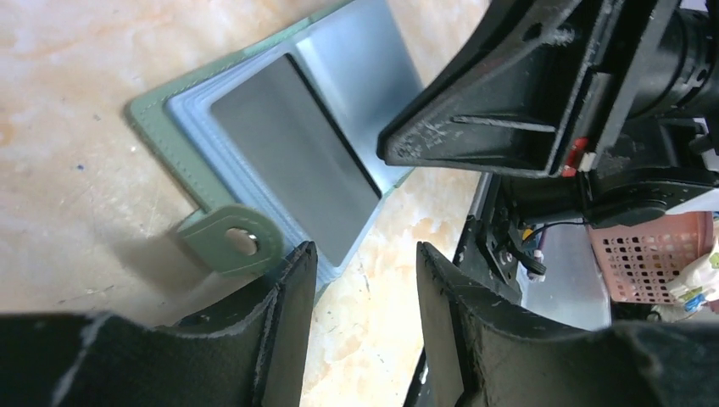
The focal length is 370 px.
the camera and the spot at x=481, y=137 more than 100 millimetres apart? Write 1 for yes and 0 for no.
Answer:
1
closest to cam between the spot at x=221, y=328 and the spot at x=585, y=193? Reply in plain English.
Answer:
The spot at x=221, y=328 sits closer.
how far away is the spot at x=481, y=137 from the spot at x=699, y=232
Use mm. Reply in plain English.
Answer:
My estimate is 650 millimetres.
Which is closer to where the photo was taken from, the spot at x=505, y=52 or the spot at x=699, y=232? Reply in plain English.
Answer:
Closer: the spot at x=505, y=52
